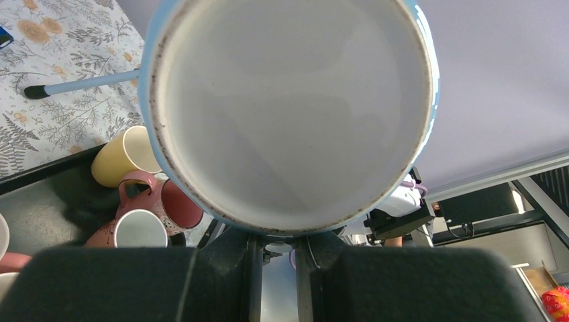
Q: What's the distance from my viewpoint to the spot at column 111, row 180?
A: 0.451 metres.
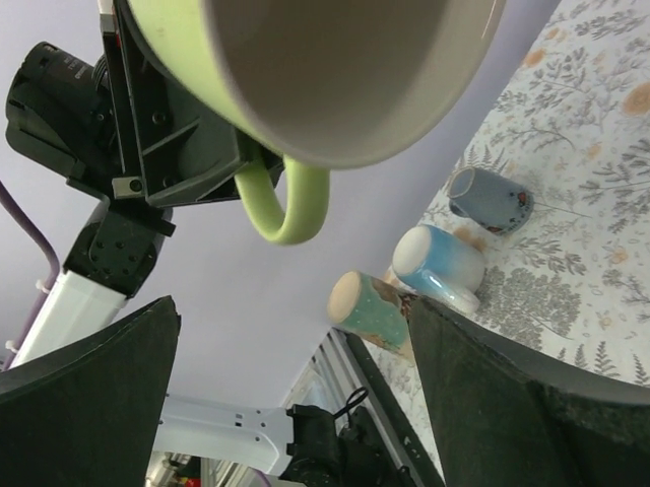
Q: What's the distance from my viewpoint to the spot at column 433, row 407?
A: 0.123 metres.
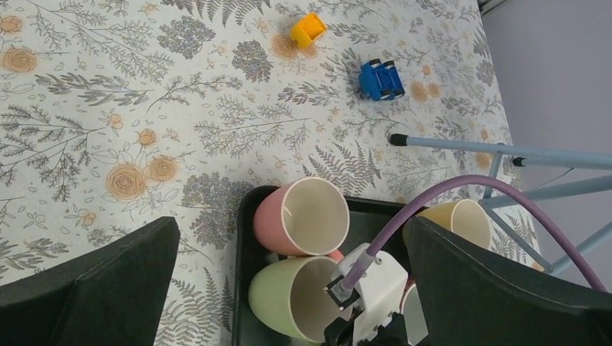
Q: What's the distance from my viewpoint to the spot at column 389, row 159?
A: 0.617 metres.
